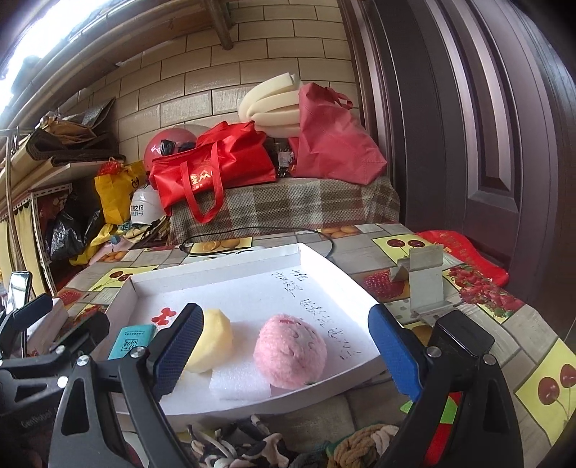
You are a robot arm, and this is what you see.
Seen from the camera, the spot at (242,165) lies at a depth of 0.604 m.
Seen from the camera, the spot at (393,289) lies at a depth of 0.293 m.
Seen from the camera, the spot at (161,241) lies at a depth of 0.724 m.
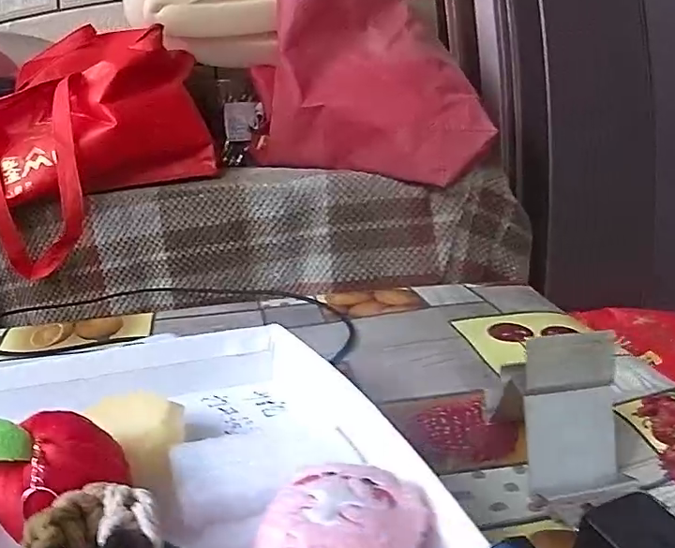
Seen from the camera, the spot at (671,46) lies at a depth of 0.637 m.
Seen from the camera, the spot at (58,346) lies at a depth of 0.486 m.
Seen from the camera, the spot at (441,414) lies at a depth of 0.360 m.
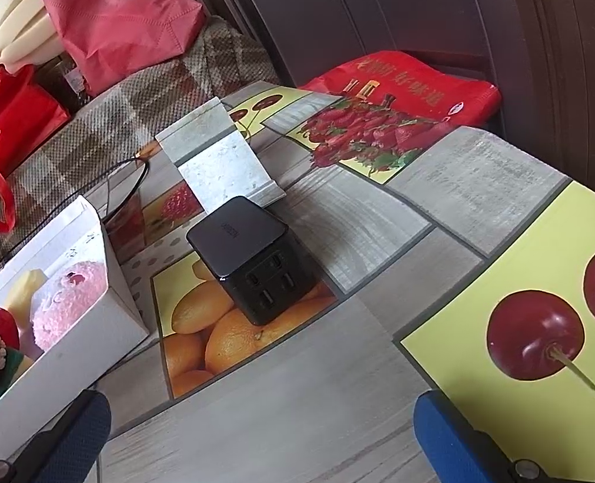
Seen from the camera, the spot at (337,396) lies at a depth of 0.130 m.
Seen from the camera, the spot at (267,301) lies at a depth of 0.172 m.
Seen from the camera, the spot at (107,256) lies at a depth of 0.221 m.
